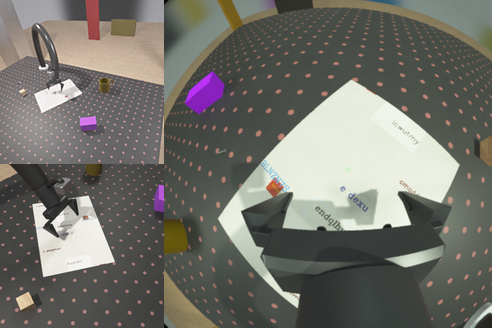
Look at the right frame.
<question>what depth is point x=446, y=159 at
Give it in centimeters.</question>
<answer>~15 centimeters</answer>
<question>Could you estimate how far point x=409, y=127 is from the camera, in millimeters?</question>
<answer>~171 millimeters</answer>
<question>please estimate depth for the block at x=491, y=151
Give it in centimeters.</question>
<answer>~12 centimeters</answer>
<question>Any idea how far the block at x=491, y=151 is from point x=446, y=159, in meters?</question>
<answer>~0.09 meters</answer>
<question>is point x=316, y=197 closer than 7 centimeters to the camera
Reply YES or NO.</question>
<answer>NO</answer>
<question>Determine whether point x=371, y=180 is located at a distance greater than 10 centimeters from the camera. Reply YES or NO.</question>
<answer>YES</answer>
